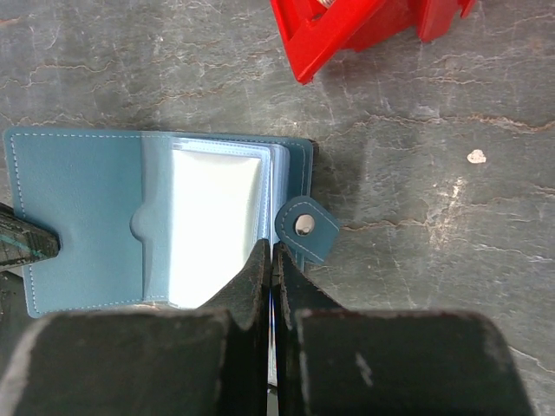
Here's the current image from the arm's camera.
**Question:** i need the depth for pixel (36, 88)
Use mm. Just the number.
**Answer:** 225

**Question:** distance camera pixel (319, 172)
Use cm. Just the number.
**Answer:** 17.2

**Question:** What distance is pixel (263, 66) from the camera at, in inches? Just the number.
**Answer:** 6.8

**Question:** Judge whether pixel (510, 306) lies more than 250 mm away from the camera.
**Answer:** no

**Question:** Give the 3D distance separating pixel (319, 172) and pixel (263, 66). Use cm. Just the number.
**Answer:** 6.2

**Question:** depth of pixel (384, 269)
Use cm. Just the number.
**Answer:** 16.8

